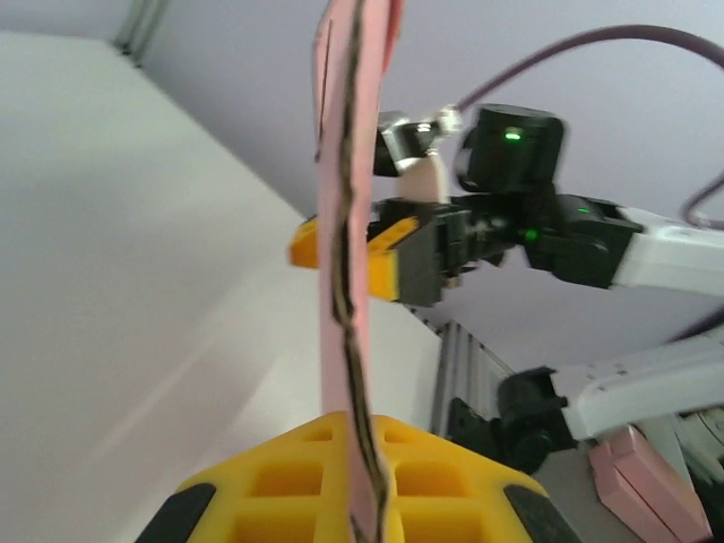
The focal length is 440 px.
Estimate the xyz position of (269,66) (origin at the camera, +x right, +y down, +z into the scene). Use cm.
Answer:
(-14.3, -33.2, 71.5)

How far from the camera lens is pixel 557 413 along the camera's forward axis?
440 mm

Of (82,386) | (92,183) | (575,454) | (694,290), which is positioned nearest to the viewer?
(82,386)

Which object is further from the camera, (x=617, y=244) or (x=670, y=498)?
(x=670, y=498)

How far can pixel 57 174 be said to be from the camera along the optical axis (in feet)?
1.399

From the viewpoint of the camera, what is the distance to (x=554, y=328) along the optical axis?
0.769 metres

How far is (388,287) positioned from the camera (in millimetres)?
272

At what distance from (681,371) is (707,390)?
0.087ft

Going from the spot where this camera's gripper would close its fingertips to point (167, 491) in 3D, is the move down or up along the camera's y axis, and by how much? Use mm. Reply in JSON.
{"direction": "down", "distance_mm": 113}

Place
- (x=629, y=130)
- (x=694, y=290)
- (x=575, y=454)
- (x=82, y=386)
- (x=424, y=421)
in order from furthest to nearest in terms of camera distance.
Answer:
(x=575, y=454), (x=629, y=130), (x=424, y=421), (x=694, y=290), (x=82, y=386)

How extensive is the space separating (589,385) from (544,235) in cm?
18.4

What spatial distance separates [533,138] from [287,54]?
49.7cm

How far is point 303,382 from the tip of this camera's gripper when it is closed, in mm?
362

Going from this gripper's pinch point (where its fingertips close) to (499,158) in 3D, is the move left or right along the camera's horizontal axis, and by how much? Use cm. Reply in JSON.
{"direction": "right", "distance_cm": 10.9}

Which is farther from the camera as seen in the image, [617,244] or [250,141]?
[250,141]

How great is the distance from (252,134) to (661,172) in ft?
2.081

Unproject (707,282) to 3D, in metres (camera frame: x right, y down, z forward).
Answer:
(0.292, 0.009, 0.367)

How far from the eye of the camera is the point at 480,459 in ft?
0.233

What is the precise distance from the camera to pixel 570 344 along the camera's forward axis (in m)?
0.772

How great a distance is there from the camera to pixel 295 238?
0.345 m

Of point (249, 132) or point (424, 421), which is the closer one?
point (424, 421)

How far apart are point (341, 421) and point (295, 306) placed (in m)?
0.444

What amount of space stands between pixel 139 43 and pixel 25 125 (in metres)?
0.378

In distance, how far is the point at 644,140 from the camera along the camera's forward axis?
607mm

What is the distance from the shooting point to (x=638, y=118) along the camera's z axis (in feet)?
1.965

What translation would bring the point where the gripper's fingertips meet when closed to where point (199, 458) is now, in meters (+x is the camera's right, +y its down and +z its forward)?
(-0.118, 0.103, 0.230)

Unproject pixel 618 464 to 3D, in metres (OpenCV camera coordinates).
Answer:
(0.391, 0.289, 0.660)
